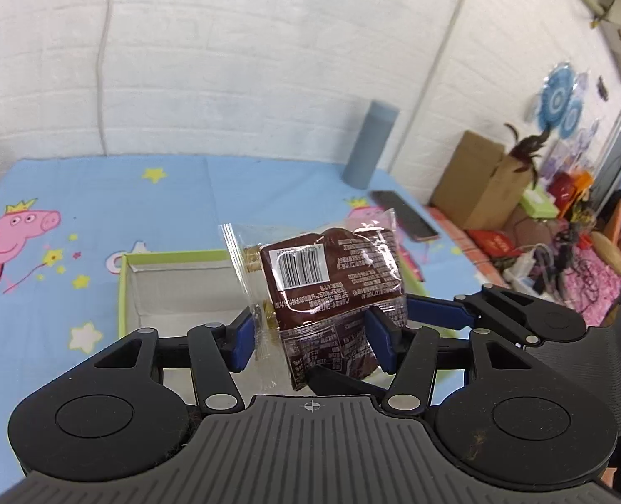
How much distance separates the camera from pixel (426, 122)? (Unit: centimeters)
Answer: 70.7cm
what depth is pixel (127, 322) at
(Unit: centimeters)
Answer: 20.3cm
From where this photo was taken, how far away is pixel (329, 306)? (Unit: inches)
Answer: 5.7in
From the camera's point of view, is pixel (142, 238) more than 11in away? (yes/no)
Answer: yes
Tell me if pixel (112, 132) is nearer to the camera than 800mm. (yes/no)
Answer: yes
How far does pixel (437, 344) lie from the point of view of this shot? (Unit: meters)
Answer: 0.089m
